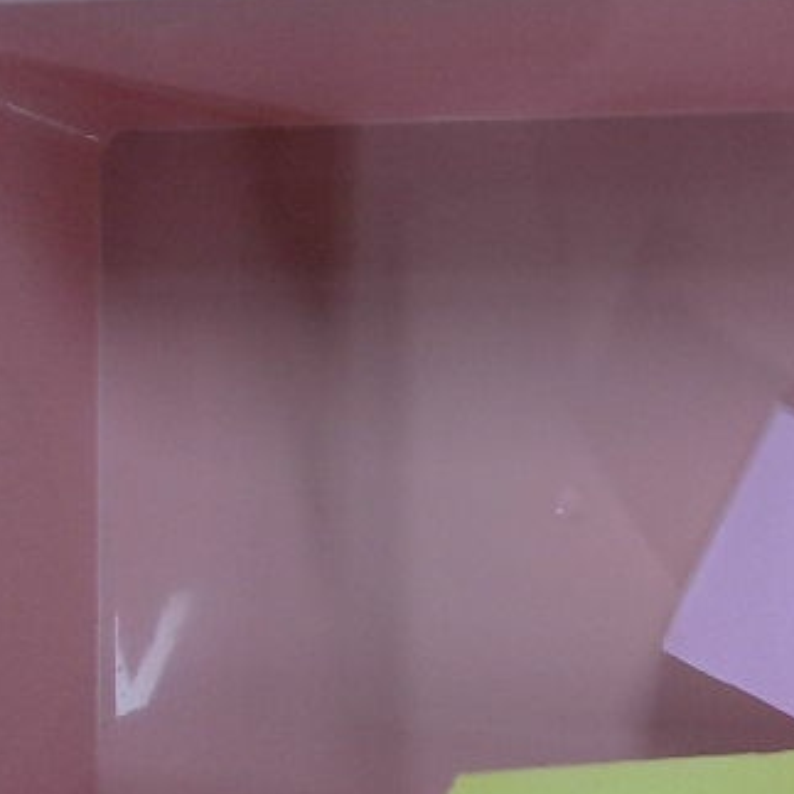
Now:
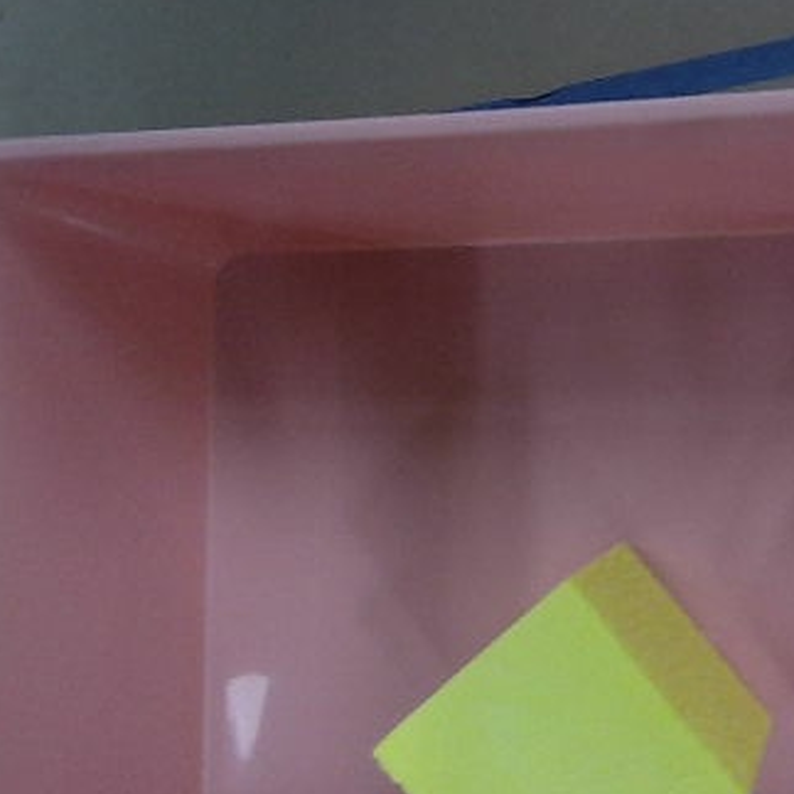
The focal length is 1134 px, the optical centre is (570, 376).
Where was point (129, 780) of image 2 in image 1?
[16, 636]
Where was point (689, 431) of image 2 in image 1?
[556, 305]
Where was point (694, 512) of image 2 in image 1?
[560, 382]
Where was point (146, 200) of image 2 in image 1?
[22, 68]
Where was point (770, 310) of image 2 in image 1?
[633, 190]
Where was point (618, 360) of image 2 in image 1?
[490, 238]
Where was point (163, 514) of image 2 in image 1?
[50, 385]
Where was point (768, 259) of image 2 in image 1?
[631, 141]
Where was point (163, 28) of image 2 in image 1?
out of view
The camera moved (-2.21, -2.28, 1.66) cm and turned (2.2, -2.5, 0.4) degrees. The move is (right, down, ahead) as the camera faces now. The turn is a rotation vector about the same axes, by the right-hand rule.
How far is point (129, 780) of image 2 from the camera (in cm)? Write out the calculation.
Same point in image 1: (16, 636)
Lens distortion: small
With the camera's turn undone = (16, 636) rotated by (-2.2, 2.5, -0.4) degrees = (73, 680)
Parallax in y = 680 - 780 = -100 px
Pixels from centre = 680 - 376 = 304 px
Depth = (focal length · move down - pixels from centre · move ahead) / parallax = (1134 · (-2.28) - 304 · 1.66) / (-100) = (-2585.52 - 504.64) / (-100) = -3090.16 / (-100) = 30.9 cm
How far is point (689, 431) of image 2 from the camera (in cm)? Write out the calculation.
Same point in image 1: (556, 305)
Lens distortion: small
With the camera's turn undone = (556, 305) rotated by (-2.2, 2.5, -0.4) degrees = (605, 349)
Parallax in x = 605 - 689 = -84 px
Pixels from centre = 605 - 570 = 35 px
Depth = (focal length · move right - pixels from centre · move ahead) / parallax = (1134 · (-2.21) - 35 · 1.66) / (-84) = (-2506.14 - 58.1) / (-84) = -2564.24 / (-84) = 30.5 cm
